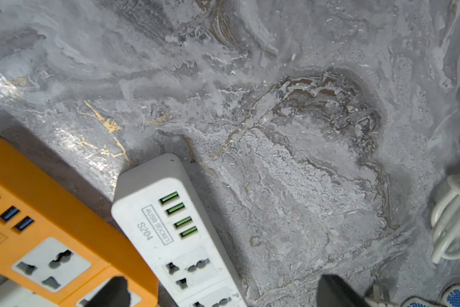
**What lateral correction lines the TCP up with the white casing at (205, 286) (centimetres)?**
left: 1.7

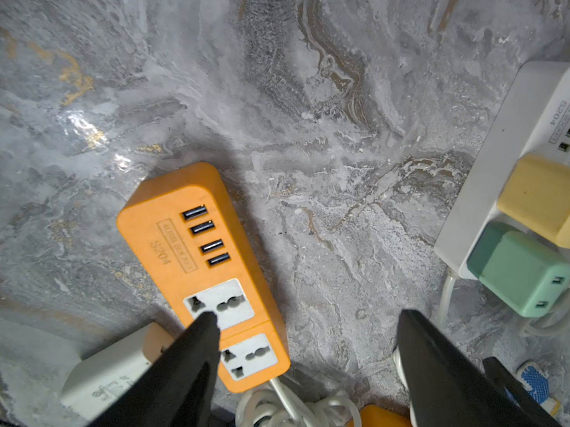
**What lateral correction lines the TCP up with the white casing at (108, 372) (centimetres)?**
left: 13.2

